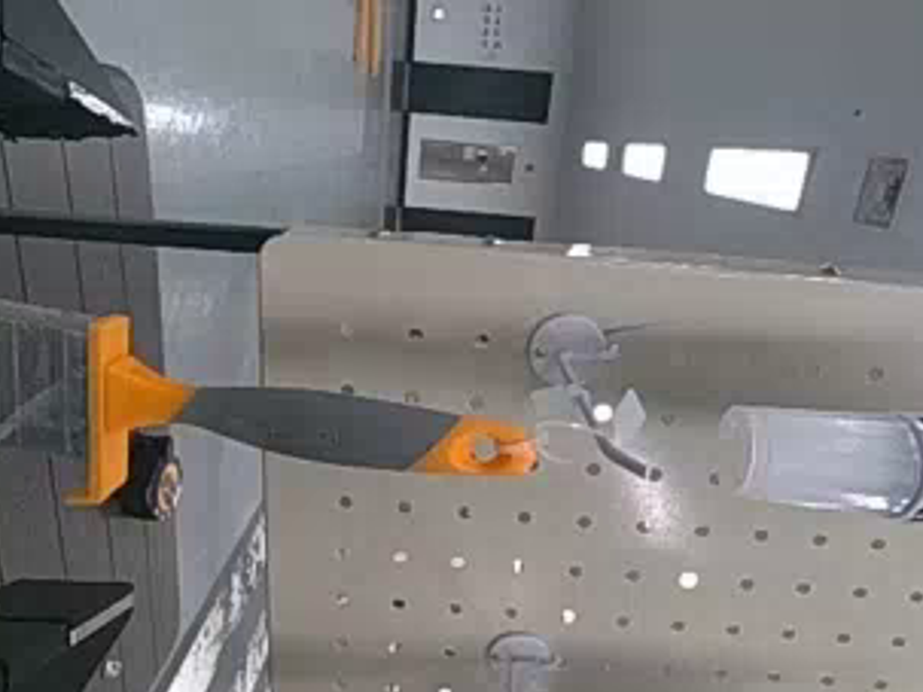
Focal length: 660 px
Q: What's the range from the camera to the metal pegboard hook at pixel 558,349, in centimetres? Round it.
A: 29 cm
